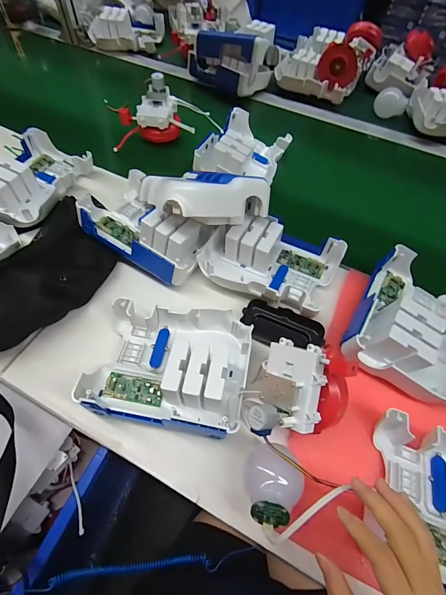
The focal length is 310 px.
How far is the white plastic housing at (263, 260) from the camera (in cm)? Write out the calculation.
Opposite edges: (209, 238), (331, 280)
True span ≈ 19.1 cm
Span in the image = √((331 − 209)² + (280 − 238)²) = 129 px
Depth = focal length × true span / span in the image = 310 × 19.1 / 129 = 45.9 cm
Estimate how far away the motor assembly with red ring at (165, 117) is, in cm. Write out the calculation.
Opposite edges: (112, 150), (223, 130)
True span ≈ 22.5 cm
Span in the image = √((223 − 112)² + (150 − 130)²) = 113 px
Depth = focal length × true span / span in the image = 310 × 22.5 / 113 = 61.7 cm
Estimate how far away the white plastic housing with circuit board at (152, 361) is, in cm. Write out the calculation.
Opposite edges: (73, 389), (240, 424)
True span ≈ 20.3 cm
Span in the image = √((240 − 73)² + (424 − 389)²) = 171 px
Depth = focal length × true span / span in the image = 310 × 20.3 / 171 = 36.8 cm
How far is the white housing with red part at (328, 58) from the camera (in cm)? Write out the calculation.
Opposite edges: (278, 62), (372, 62)
True span ≈ 23.8 cm
Span in the image = 372 − 278 = 94 px
Depth = focal length × true span / span in the image = 310 × 23.8 / 94 = 78.5 cm
